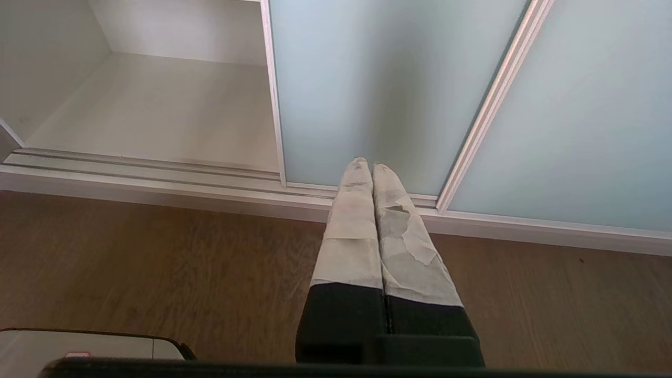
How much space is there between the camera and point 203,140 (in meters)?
0.932

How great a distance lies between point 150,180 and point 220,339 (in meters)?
0.429

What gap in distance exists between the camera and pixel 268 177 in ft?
2.856

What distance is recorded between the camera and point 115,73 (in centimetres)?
109.5

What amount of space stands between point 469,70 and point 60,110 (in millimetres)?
1100

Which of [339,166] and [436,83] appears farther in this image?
[339,166]

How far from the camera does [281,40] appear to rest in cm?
54.9

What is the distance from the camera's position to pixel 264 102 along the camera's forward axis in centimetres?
103.5

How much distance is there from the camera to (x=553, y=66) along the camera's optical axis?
1.683 ft

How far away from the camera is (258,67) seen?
45.76 inches

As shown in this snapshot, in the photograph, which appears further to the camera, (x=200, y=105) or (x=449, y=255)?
(x=200, y=105)

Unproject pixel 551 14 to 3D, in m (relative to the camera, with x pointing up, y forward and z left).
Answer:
(0.236, 0.452, -0.291)

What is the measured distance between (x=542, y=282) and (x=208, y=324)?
2.569 ft

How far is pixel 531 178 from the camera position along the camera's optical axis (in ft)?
2.321

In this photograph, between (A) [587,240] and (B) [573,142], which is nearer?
(B) [573,142]

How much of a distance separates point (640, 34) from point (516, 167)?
0.280 meters

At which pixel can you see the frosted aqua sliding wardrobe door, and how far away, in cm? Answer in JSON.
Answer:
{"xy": [378, 83], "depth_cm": 59.2}

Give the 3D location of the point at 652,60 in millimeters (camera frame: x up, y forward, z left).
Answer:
(196, 508, -481)
